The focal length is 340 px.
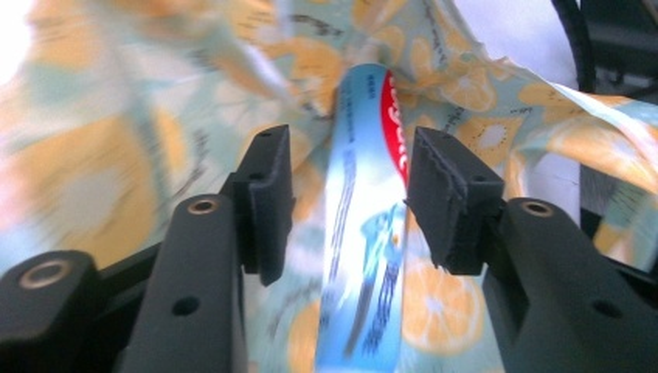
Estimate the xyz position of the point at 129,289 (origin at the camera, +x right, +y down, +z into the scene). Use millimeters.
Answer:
(-41, 21, 69)

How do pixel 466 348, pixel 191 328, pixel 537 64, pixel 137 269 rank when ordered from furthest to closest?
pixel 537 64 > pixel 466 348 > pixel 137 269 > pixel 191 328

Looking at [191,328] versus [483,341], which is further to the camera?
[483,341]

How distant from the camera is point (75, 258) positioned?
62 millimetres

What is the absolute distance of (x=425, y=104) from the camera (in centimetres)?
20.9

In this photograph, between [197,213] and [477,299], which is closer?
[197,213]

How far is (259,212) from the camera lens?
82mm

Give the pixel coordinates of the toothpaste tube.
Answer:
(365, 226)

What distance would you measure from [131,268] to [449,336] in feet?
0.528

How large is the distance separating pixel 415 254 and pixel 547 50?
0.671 feet

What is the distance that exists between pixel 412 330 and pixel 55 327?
163 millimetres

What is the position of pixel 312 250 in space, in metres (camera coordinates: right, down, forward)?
(-0.009, 0.034, 0.181)

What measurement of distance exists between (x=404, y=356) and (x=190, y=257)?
0.146 metres

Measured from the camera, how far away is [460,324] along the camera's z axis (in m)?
0.179

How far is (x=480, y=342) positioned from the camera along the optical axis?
0.570 ft

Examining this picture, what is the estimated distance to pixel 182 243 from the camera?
0.065 metres

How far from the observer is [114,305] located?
65mm

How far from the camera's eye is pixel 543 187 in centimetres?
20.9
